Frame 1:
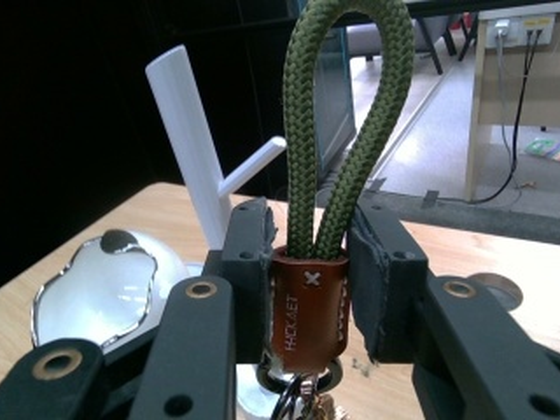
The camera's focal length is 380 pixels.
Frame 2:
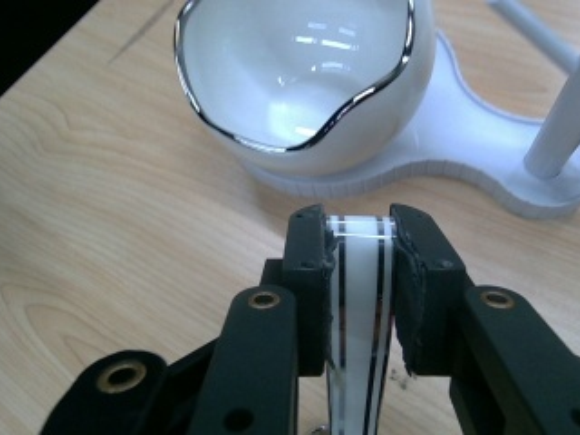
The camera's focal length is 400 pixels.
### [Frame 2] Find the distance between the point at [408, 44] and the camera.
About 16.4 cm.

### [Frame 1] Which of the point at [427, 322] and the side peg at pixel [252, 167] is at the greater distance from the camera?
The side peg at pixel [252, 167].

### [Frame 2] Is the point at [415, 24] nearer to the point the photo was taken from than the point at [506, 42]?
Yep.

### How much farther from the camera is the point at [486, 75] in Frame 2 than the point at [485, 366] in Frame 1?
20.5 cm.

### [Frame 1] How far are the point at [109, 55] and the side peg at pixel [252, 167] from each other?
About 125.8 cm.

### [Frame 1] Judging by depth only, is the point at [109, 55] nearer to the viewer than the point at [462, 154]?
Yep.

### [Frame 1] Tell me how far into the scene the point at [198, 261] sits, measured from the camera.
About 46.4 cm.

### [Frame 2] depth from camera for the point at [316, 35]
About 23.6 cm.

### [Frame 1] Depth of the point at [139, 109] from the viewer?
About 131.0 cm.

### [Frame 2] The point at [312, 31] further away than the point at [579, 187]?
Yep.

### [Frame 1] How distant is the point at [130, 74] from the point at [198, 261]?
About 101.0 cm.

